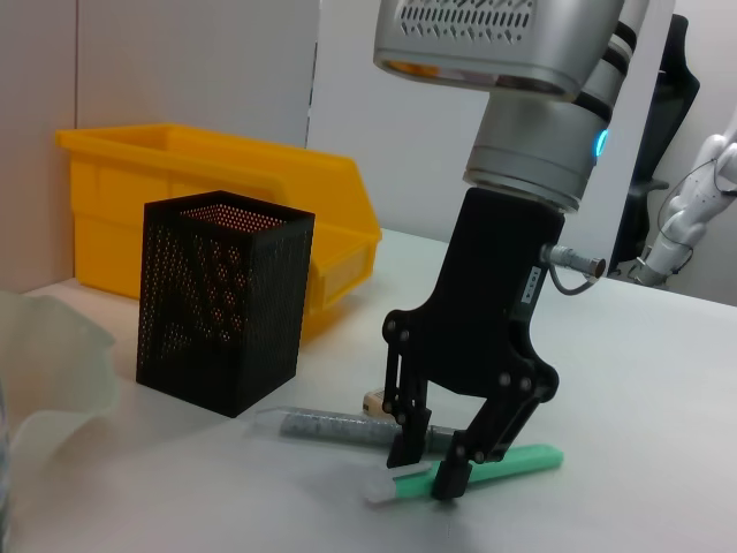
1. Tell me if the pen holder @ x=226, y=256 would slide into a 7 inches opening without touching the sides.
Yep.
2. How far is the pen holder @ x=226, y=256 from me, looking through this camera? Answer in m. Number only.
0.373
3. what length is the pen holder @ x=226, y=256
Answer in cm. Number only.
13.6
